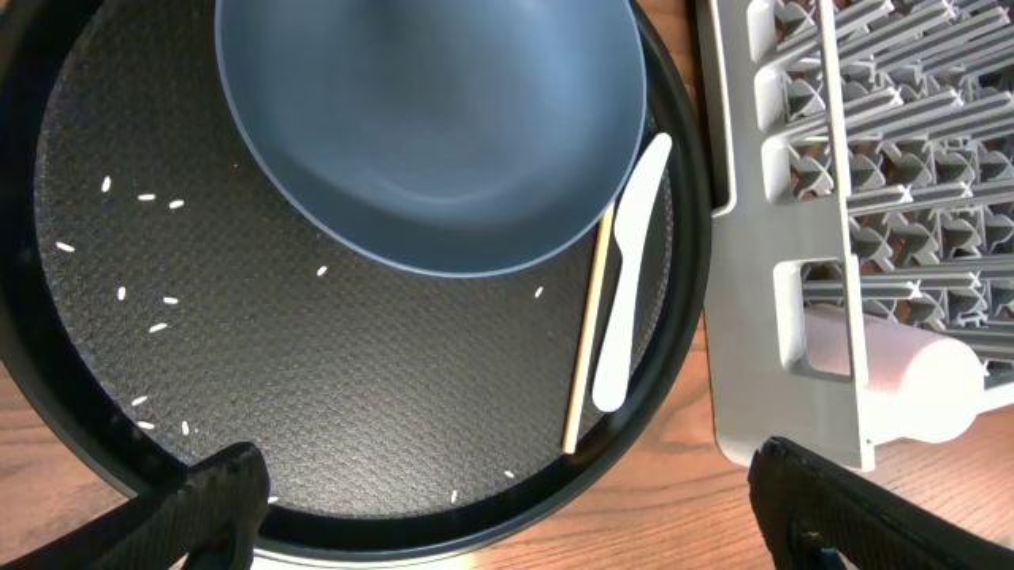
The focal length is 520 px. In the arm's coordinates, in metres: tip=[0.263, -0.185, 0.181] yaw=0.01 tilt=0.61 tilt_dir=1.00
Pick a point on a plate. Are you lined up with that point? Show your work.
Plate: at (428, 129)
Where the gripper would land if lowered vertically: (379, 361)
Gap right in the picture ~ 0.022 m
Gap up in the picture ~ 0.126 m
Picture right, in the arm's axes = (cos(yaw), sin(yaw)) = (cos(0.01), sin(0.01)) = (1.000, 0.010)
Picture up, in the arm's axes = (-sin(yaw), cos(yaw)) = (-0.010, 1.000)
Move = gap right * picture right + gap up * picture up = 0.022 * (1.000, 0.010) + 0.126 * (-0.010, 1.000) = (0.021, 0.126) m
Target = tip + move = (0.263, -0.185) + (0.021, 0.126) = (0.284, -0.059) m
Distance to move = sqrt(0.021**2 + 0.126**2) = 0.128 m
Lined up (within 0.02 m)? 0.128 >= 0.02, so no
